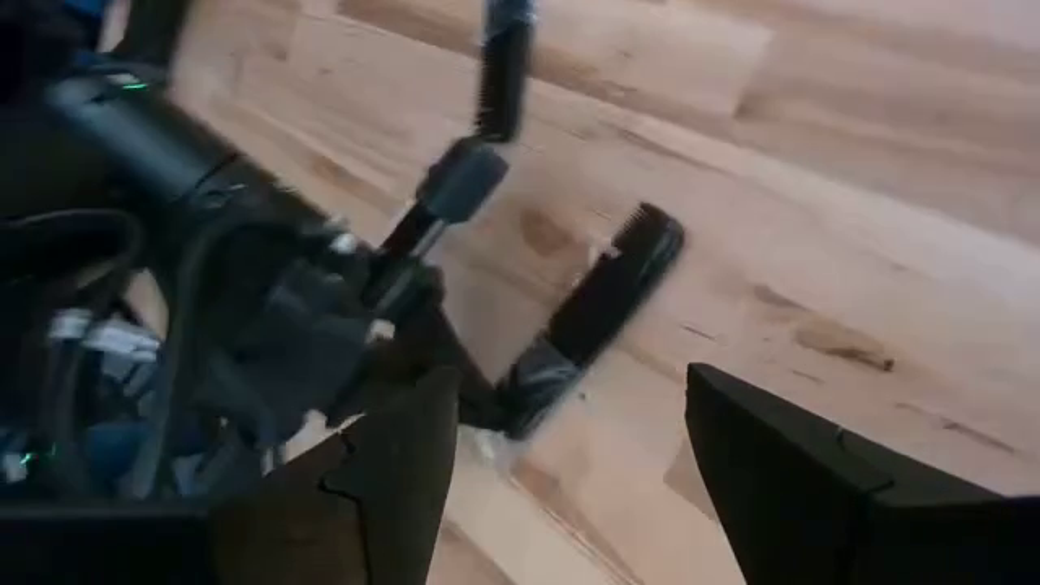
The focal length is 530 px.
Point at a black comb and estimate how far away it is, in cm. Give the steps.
Pixel: (611, 291)
Edge pixels: (504, 426), (670, 217)
Size in pixels = sqrt((670 - 504)^2 + (426 - 217)^2) = 267 px
Real size: about 12.6 cm
Distance from the camera = focal length * real size / size in pixels = 530 * 12.6 / 267 = 25.0 cm
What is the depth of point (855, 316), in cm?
18.1
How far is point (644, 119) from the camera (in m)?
0.227
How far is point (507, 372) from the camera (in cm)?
26.0
